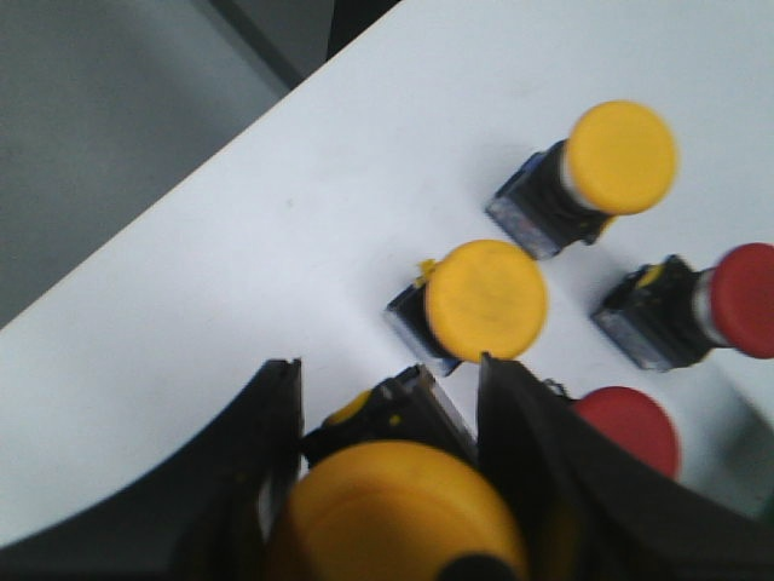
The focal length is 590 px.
<question>To stack the red button at 743,277 on top of the yellow button at 619,148, which way across the picture must the red button at 743,277 be moved, right or left?</question>
<answer>Left.</answer>
<question>With x increasing toward the image's left edge, which of the yellow button at 619,148 or the red button at 743,277 has the larger x?</question>
<answer>The yellow button.</answer>
